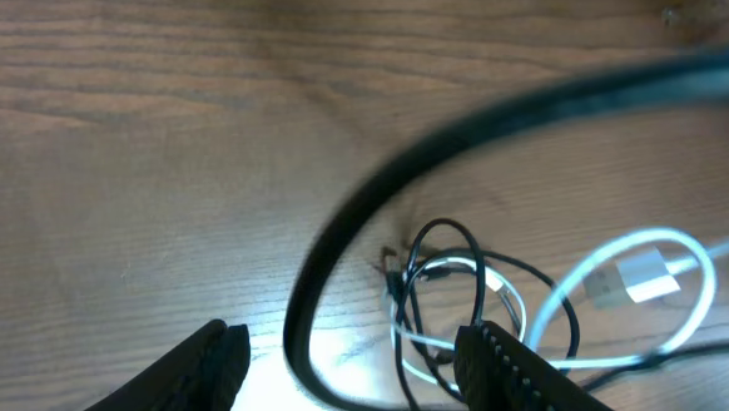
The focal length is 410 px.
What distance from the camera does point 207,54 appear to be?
28.1 cm

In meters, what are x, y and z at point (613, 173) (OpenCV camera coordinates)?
(0.221, -0.029, 0.366)

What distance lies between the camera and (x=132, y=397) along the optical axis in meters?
0.060

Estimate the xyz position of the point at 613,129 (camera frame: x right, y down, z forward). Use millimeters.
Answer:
(220, -67, 363)

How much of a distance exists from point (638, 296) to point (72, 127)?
484mm

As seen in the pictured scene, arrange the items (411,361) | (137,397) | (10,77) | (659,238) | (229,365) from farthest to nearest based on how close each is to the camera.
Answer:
(659,238)
(411,361)
(10,77)
(229,365)
(137,397)

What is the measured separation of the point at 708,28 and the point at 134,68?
1.613 feet

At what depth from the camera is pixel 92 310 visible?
0.275 metres

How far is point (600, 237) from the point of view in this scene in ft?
1.204

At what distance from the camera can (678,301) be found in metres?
0.392

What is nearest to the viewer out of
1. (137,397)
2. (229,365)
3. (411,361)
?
(137,397)

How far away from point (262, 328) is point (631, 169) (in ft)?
1.139

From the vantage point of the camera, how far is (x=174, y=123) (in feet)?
0.917

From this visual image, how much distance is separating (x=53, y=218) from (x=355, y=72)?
0.767 ft

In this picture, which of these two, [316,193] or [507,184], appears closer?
[316,193]

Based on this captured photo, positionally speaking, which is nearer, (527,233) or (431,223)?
(431,223)

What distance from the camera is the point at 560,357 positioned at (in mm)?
365

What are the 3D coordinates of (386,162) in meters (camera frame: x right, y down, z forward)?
(0.017, -0.034, 0.317)

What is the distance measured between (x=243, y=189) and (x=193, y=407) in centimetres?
22.9

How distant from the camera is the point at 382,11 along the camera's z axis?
309 mm

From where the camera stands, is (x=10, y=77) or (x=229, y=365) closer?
(x=229, y=365)

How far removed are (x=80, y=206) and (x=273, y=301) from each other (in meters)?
0.148

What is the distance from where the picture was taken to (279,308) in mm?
305
